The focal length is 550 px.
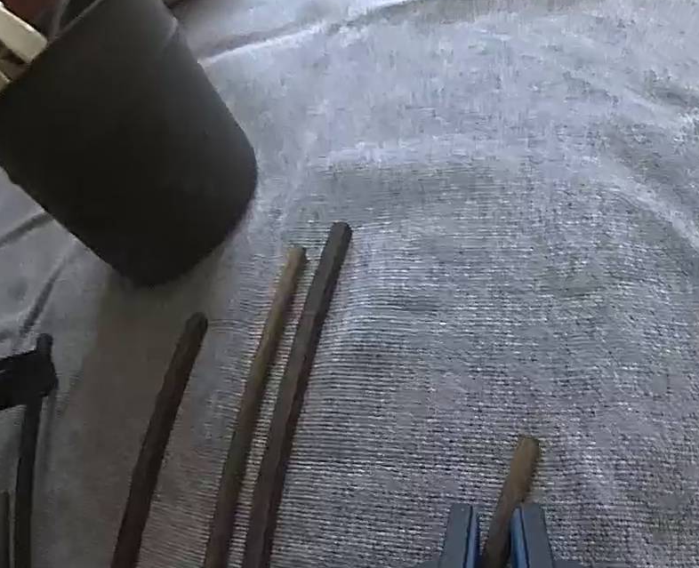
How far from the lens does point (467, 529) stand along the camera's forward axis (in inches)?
3.82

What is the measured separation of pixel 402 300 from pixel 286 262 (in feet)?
0.151

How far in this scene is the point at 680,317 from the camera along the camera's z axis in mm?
127

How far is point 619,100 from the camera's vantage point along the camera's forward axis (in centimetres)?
17.5

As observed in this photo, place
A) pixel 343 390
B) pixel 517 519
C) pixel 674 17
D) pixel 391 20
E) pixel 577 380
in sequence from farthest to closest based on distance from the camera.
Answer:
1. pixel 391 20
2. pixel 674 17
3. pixel 343 390
4. pixel 577 380
5. pixel 517 519

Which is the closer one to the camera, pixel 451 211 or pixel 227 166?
pixel 451 211

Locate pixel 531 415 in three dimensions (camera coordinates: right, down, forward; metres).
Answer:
(0.046, 0.033, 0.129)

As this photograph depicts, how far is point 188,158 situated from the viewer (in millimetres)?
177

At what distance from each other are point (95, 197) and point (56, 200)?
0.058ft

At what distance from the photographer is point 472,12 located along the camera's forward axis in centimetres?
23.4

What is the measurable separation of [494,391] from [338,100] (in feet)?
0.479

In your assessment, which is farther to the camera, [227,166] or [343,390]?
[227,166]

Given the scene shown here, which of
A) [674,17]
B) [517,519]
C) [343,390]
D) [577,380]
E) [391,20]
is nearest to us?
[517,519]

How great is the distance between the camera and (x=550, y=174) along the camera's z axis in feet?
0.546

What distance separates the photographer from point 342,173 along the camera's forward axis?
199mm

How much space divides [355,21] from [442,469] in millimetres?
227

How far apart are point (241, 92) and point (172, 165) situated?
0.104 meters

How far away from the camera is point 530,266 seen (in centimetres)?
15.2

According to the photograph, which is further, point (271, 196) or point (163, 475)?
point (271, 196)

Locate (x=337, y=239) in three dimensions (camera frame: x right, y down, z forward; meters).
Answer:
(-0.004, -0.015, 0.181)

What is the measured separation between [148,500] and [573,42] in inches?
9.22

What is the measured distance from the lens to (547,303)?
14.4cm

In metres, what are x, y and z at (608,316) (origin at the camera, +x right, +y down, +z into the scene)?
(0.069, 0.007, 0.135)
